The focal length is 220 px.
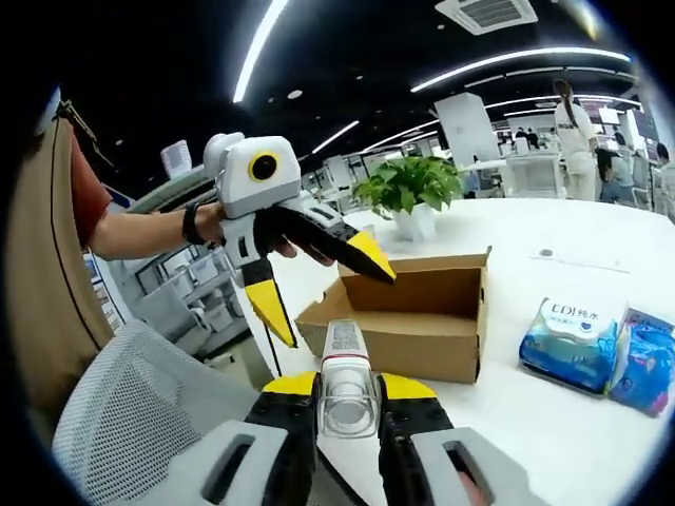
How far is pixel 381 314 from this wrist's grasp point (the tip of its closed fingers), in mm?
325

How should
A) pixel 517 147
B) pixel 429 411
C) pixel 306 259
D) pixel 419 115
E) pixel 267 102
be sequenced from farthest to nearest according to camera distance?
pixel 419 115 > pixel 517 147 > pixel 267 102 > pixel 306 259 > pixel 429 411

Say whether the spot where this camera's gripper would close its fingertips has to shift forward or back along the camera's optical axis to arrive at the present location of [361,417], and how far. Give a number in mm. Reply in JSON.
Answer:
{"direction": "back", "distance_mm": 47}

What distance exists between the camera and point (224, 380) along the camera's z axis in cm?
23.8

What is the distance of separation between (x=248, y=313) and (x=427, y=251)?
63.0cm

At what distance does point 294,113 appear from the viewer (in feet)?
10.376

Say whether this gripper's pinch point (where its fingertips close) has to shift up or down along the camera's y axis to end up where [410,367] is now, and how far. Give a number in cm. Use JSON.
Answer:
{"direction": "down", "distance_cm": 7.4}

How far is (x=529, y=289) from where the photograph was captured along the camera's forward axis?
0.324m

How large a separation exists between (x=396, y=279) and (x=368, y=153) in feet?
18.855

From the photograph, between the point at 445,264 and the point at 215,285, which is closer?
the point at 445,264

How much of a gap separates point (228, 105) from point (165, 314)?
2.728 m

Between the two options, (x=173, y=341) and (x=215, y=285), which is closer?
(x=173, y=341)

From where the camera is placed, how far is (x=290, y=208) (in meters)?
0.193

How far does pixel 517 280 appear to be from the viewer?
0.362 metres

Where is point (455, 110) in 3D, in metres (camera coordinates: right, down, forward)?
(2.472, -3.765, 3.747)

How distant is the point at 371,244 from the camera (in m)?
0.177

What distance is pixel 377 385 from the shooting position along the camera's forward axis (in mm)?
95

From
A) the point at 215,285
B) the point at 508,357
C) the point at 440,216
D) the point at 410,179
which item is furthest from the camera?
the point at 215,285

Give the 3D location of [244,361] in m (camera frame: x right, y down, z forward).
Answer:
(-0.995, 0.852, 1.834)

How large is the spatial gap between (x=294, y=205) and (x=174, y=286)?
2212mm

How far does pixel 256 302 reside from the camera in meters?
0.138

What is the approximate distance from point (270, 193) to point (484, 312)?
291mm

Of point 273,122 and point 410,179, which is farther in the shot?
point 273,122

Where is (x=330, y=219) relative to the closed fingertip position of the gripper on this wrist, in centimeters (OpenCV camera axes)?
(-2.7, -10.0, 6.3)

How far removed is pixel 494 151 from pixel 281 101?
4.488 metres

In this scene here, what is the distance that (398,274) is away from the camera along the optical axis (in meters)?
0.399

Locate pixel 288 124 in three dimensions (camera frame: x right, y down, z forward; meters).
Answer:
(-1.172, -2.849, 3.534)
